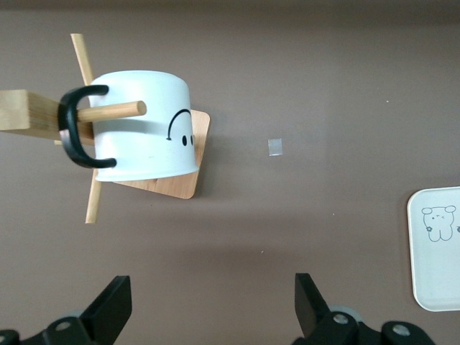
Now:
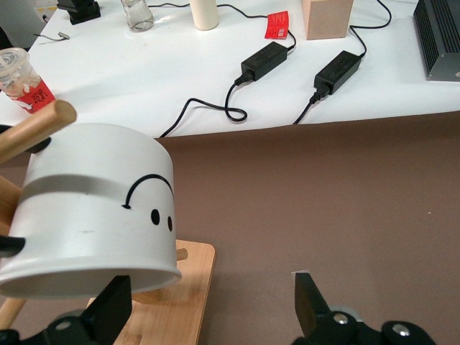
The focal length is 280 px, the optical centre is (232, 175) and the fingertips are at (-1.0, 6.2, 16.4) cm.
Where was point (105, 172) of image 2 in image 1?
[152, 117]
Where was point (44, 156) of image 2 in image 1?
[107, 101]
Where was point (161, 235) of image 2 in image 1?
[188, 151]
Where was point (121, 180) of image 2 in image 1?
[162, 121]
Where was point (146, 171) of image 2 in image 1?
[175, 109]
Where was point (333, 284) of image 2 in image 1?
[296, 150]
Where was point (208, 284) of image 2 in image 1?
[204, 145]
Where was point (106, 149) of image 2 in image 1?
[149, 98]
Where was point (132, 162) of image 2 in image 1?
[167, 105]
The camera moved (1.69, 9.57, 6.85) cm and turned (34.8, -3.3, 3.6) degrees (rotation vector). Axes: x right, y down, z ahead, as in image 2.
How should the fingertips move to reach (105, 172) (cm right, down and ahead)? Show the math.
Match in image 1: (152, 117)
Lens distortion: small
Corrected for the turn = (152, 117) rotated by (-34.8, 3.3, -3.6) degrees = (167, 299)
Disparity in y = 299 − 172 = 127 px
Pixels from centre = 299 − 175 = 124 px
Depth = (focal length × move down − pixels from centre × move ahead) ÷ disparity = (280 × 9.57 − 124 × 6.85) ÷ 127 = (2679.6 − 849.4) ÷ 127 = 1830.2 ÷ 127 = 14.4 cm
Right of the camera = (x − centre x) × depth ÷ focal length = (105 − 232) × 14.4 ÷ 280 = -6.5 cm
Down from the camera = (y − centre y) × depth ÷ focal length = (172 − 175) × 14.4 ÷ 280 = -0.2 cm
From the fingertips = (right, down, depth) − fingertips = (-6.5, -0.2, 14.4) − (-1.0, 6.2, 16.4) = (-5.5, -6.4, -2.0) cm
Would the fingertips close on that exact spot? no
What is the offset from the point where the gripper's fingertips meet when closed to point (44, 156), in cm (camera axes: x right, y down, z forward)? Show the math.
Match in image 1: (107, 101)
Lens distortion: small
Corrected for the turn = (107, 101) rotated by (-34.8, 3.3, -3.6) degrees = (123, 284)
Disparity in y = 284 − 156 = 128 px
Pixels from centre = 284 − 175 = 109 px
Depth = (focal length × move down − pixels from centre × move ahead) ÷ disparity = (280 × 9.57 − 109 × 6.85) ÷ 128 = (2679.6 − 746.65) ÷ 128 = 1932.95 ÷ 128 = 15.1 cm
Right of the camera = (x − centre x) × depth ÷ focal length = (44 − 232) × 15.1 ÷ 280 = -10.1 cm
Down from the camera = (y − centre y) × depth ÷ focal length = (156 − 175) × 15.1 ÷ 280 = -1.0 cm
From the fingertips = (right, down, depth) − fingertips = (-10.1, -1.0, 15.1) − (-1.0, 6.2, 16.4) = (-9.1, -7.2, -1.3) cm
Would the fingertips close on that exact spot? no
